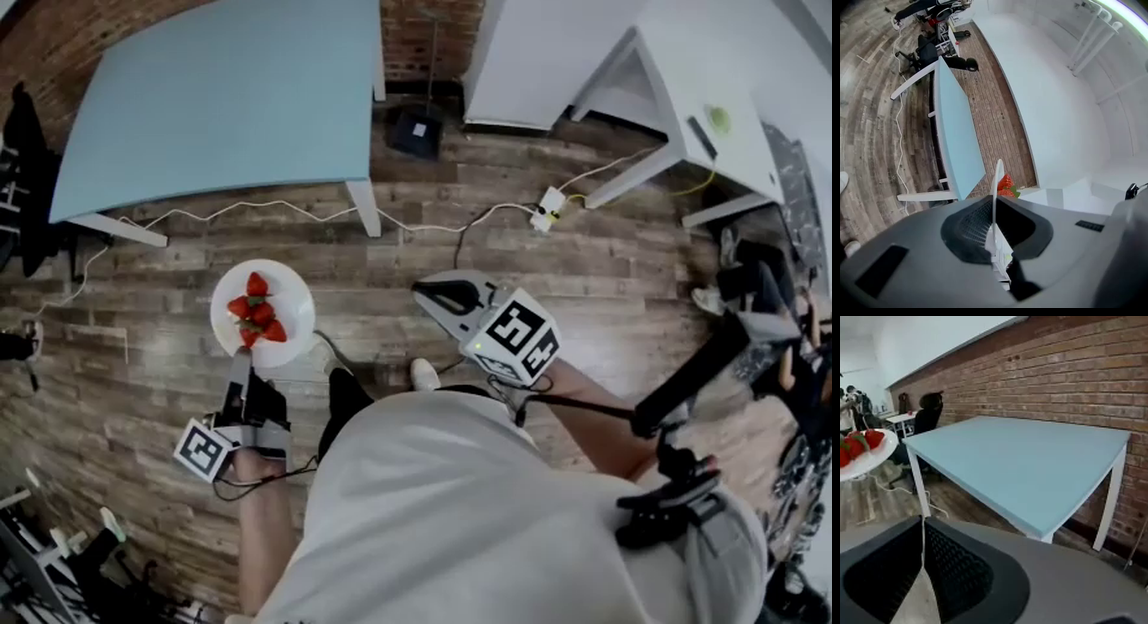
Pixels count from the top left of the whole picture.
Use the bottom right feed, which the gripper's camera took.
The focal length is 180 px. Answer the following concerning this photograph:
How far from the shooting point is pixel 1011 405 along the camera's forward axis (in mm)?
1394

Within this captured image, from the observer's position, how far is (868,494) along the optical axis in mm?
1922

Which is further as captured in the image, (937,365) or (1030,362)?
(937,365)

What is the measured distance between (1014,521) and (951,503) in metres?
1.369

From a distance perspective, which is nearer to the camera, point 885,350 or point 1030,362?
point 1030,362

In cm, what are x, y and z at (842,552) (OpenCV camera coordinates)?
(-6.1, 4.1, 6.1)

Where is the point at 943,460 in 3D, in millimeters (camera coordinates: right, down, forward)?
(-231, -40, 840)

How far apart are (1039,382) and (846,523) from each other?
6.815 feet

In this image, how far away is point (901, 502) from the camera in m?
1.791

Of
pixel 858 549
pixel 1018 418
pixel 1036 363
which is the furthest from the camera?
pixel 1018 418

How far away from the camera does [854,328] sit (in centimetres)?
256.7

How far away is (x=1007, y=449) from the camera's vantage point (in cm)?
89.0

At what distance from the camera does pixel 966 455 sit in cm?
87.2

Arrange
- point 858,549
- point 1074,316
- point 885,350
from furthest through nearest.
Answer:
point 885,350
point 1074,316
point 858,549

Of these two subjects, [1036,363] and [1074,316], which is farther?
[1036,363]

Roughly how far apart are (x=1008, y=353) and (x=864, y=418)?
11.258ft

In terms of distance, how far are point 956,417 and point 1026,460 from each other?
150.7 centimetres

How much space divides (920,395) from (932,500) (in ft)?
5.944

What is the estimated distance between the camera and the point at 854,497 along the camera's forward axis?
182.5cm

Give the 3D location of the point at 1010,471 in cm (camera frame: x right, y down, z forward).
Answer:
(6.1, 0.5, 70.3)

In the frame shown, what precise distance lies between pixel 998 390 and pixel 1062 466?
98.0 cm

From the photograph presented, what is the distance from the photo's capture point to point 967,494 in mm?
1916

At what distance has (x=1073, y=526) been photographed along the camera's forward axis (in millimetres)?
1365
